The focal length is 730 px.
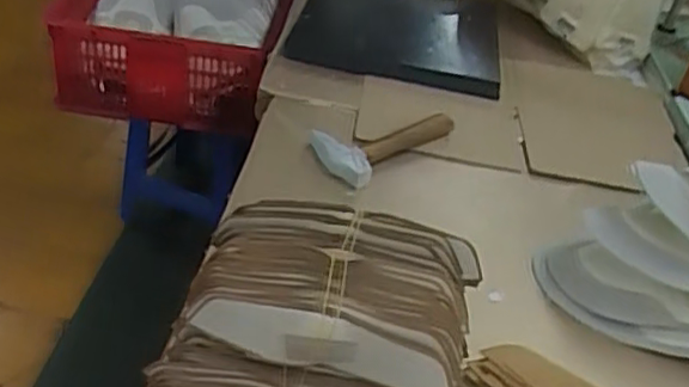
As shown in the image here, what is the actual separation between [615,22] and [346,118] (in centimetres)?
45.1

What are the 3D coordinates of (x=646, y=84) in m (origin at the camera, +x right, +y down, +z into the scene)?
(0.455, -0.166, 1.141)

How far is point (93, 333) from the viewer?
1813 mm

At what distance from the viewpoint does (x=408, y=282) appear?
53.2 centimetres

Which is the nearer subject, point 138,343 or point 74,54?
point 74,54

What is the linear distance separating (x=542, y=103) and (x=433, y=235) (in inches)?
19.79

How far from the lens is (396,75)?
990mm

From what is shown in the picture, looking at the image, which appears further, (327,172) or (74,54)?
(74,54)

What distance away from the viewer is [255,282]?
0.499m

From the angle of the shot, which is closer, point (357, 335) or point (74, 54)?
point (357, 335)

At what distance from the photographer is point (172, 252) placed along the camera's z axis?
1666 mm

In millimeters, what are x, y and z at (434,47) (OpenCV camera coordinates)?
(131, -214, 1071)

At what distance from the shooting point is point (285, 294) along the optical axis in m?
0.492

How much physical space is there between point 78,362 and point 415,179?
1.328 metres

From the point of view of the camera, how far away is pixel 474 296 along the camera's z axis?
26.63 inches

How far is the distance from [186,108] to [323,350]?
89.2 centimetres

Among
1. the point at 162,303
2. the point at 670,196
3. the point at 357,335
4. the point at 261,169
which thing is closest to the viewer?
the point at 357,335

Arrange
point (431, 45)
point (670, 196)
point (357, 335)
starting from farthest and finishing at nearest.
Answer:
1. point (431, 45)
2. point (670, 196)
3. point (357, 335)

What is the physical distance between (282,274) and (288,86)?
469 millimetres

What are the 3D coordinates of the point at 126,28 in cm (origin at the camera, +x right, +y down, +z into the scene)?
(-38.8, -29.5, 126.4)

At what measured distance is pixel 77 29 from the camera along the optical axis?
4.058 ft

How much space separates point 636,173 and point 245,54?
28.89 inches

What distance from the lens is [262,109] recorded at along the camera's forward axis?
3.029 ft
